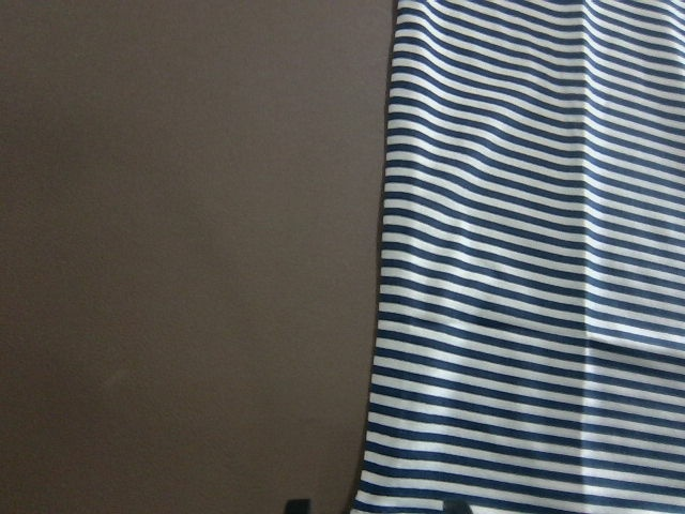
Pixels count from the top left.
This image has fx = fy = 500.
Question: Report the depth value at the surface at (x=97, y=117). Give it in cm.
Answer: 16.8 cm

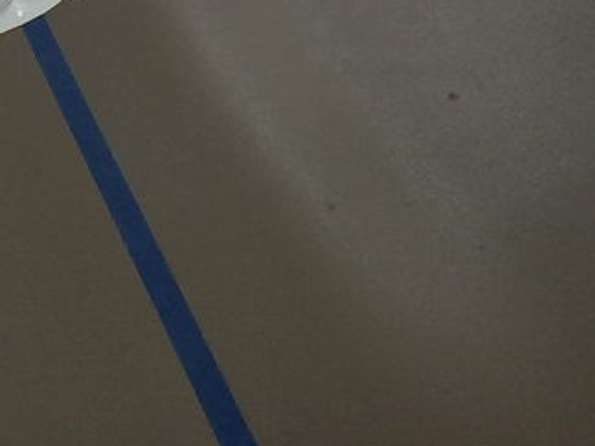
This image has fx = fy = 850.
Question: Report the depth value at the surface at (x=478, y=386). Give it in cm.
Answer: 26.4 cm

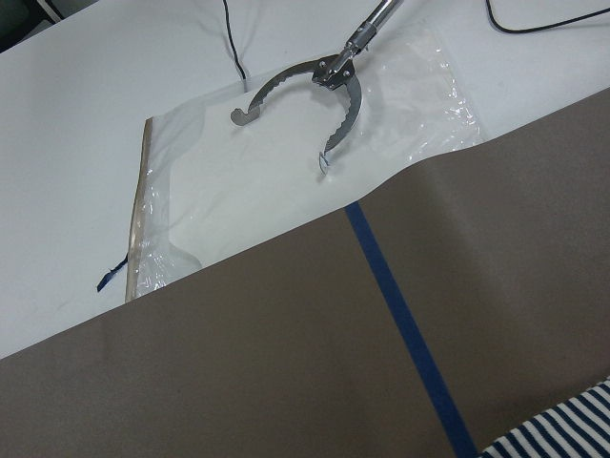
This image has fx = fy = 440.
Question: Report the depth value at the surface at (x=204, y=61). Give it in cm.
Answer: 60.4 cm

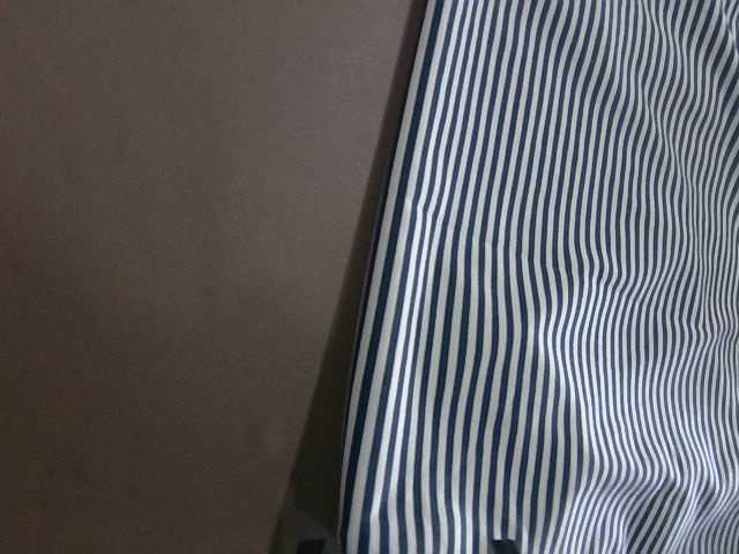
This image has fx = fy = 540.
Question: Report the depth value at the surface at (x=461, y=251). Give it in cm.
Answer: 19.9 cm

